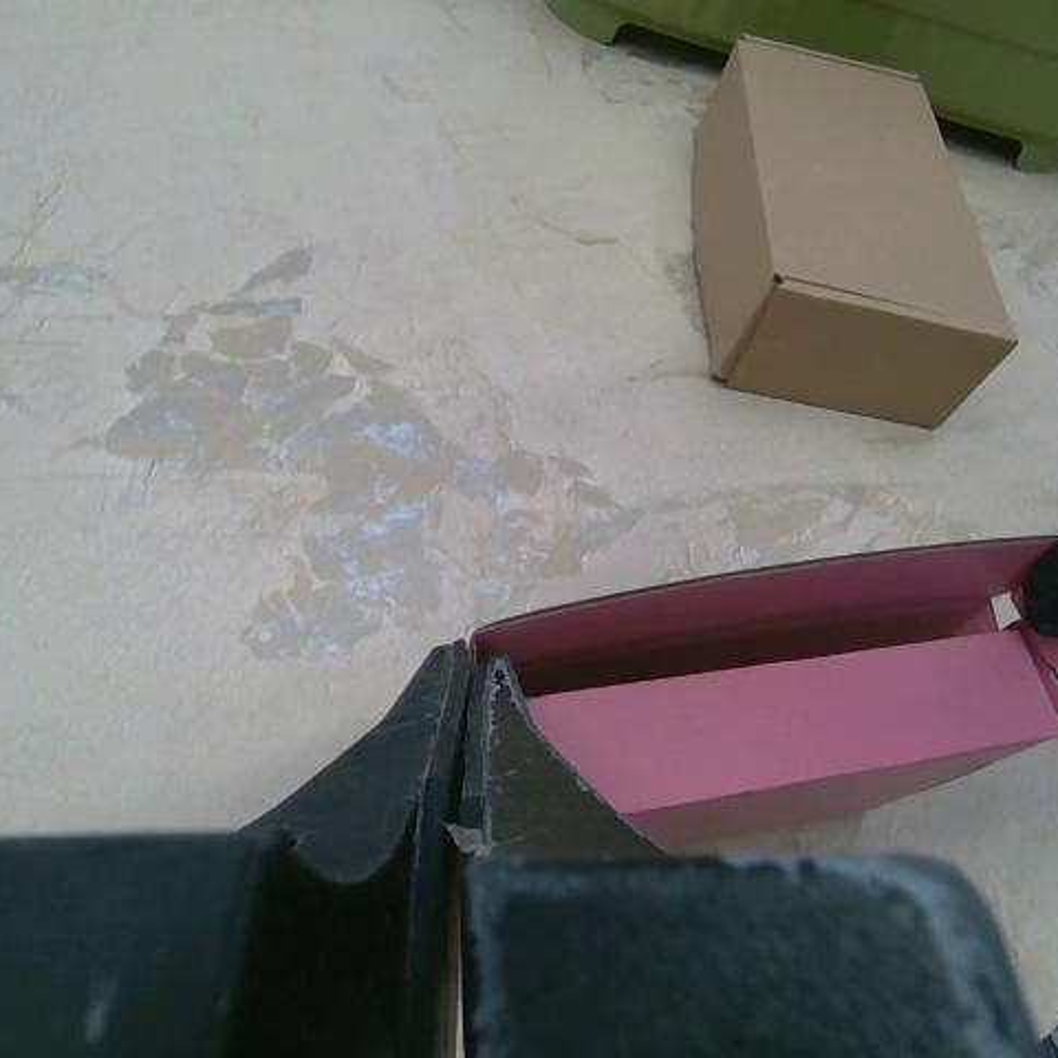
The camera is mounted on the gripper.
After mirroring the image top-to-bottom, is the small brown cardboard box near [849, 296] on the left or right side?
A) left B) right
B
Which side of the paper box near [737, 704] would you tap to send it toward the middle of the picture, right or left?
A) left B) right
B
